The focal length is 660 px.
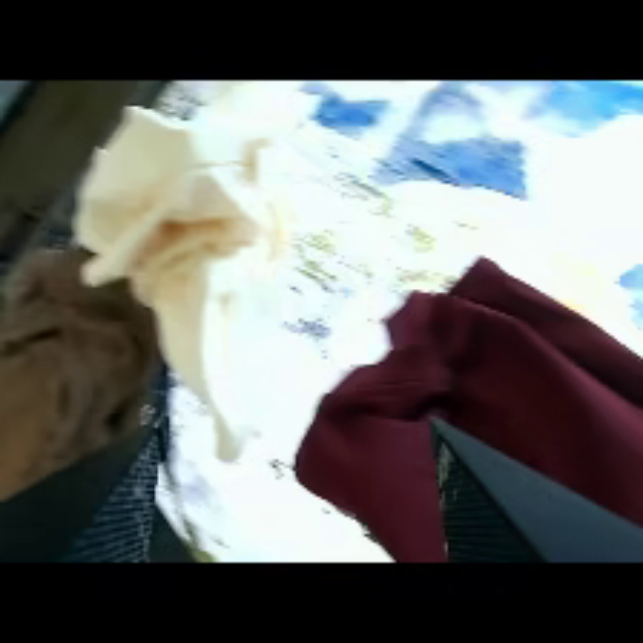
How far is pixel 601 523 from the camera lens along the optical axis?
110 millimetres

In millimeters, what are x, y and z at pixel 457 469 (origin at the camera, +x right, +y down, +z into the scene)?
(39, 25, 143)

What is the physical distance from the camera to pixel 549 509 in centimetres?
11.5

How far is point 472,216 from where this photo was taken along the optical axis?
1.481ft

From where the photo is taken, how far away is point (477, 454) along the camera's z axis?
141 millimetres

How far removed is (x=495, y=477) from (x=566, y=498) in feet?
0.045

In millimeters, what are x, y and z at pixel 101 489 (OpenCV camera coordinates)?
(-34, 25, 124)

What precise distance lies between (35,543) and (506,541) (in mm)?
82

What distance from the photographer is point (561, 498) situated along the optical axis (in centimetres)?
12.0

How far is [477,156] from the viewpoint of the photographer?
46.8 cm

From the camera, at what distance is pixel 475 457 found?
0.140 metres

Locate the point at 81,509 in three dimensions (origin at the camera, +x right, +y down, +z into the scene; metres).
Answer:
(-0.035, 0.027, 0.116)

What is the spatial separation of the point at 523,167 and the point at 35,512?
0.422 metres

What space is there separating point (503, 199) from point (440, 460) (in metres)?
0.337

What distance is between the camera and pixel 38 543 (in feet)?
0.338

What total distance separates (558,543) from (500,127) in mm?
426

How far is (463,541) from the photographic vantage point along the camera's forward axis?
0.144 metres
